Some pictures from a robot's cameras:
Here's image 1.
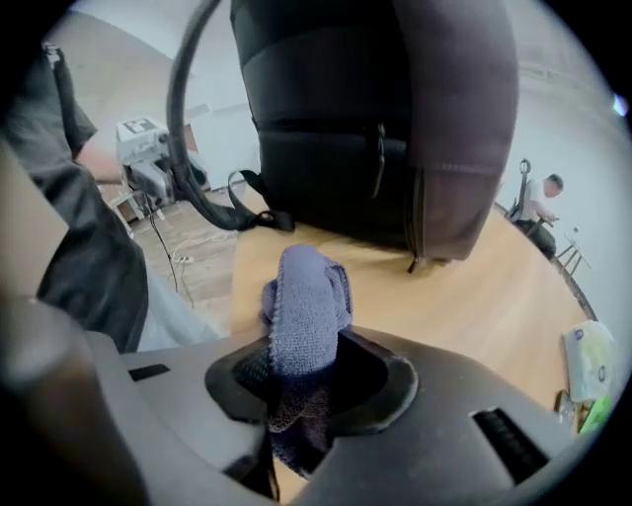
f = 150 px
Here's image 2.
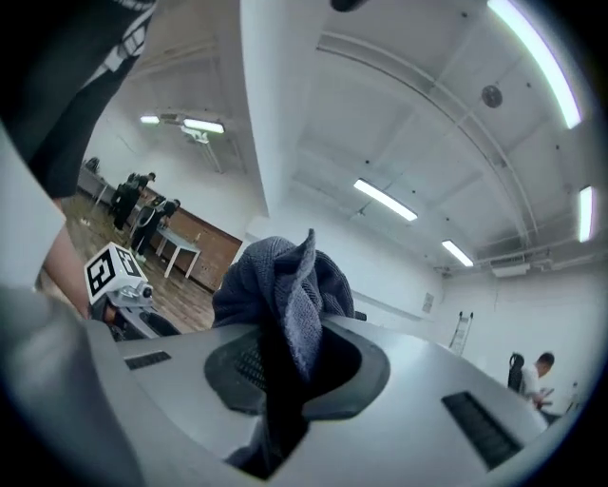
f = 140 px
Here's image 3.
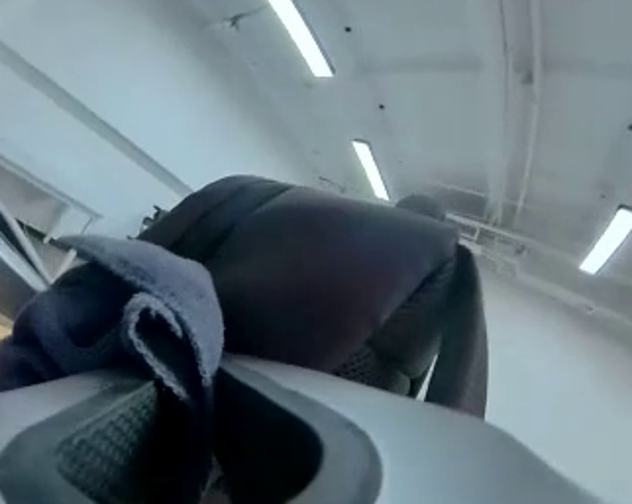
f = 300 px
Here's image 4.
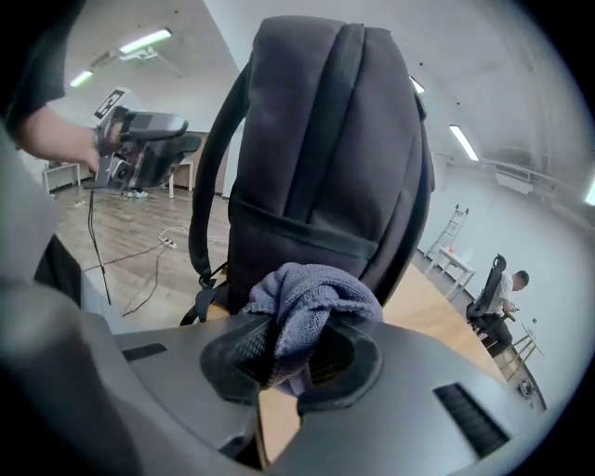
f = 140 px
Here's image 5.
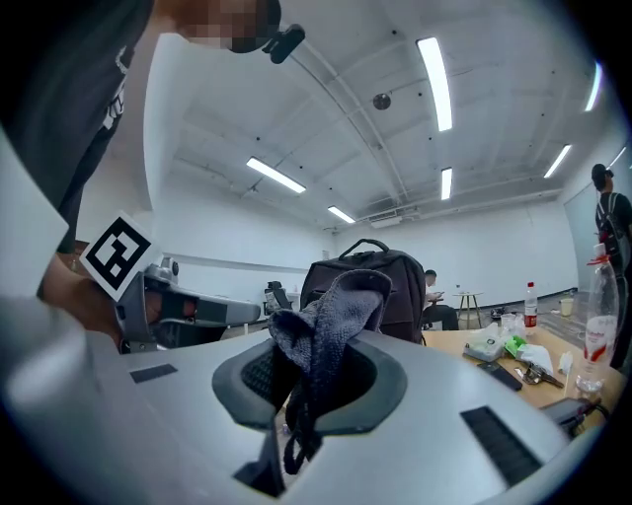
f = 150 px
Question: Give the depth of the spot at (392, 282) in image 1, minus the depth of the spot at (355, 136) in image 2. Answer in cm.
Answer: -179.7 centimeters

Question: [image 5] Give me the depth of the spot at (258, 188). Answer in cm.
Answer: 341.9 centimeters

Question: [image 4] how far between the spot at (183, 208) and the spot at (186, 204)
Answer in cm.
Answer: 22.9 centimeters

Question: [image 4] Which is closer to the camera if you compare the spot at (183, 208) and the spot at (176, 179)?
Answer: The spot at (183, 208)

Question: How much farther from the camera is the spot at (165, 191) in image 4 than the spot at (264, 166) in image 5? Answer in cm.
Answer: 39.2 centimeters

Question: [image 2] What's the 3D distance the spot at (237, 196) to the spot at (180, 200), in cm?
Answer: 174.7 centimeters

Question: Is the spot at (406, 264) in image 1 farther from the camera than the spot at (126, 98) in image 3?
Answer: No

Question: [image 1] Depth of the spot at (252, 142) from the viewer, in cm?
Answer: 239.8 centimeters

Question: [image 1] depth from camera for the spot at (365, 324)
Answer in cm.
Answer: 13.9 centimeters

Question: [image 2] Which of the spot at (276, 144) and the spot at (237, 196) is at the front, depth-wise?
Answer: The spot at (276, 144)

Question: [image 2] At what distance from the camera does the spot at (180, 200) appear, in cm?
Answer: 320.5 centimeters

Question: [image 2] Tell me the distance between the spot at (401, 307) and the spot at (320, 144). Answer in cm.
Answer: 436.1 centimeters

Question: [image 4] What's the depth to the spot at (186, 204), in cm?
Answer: 224.8 centimeters

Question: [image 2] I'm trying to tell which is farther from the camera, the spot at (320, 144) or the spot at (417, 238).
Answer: The spot at (417, 238)

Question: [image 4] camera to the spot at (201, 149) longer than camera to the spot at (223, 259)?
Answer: Yes

